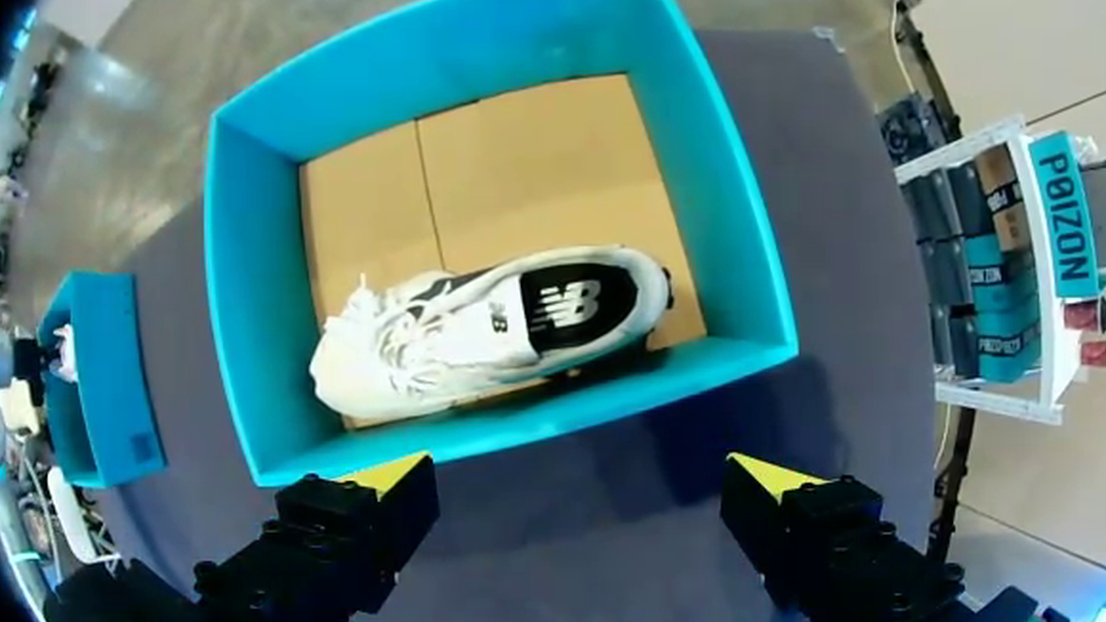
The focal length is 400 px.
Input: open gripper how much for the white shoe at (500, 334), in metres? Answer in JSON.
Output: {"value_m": 0.078}
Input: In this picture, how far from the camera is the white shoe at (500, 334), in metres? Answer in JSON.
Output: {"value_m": 0.233}
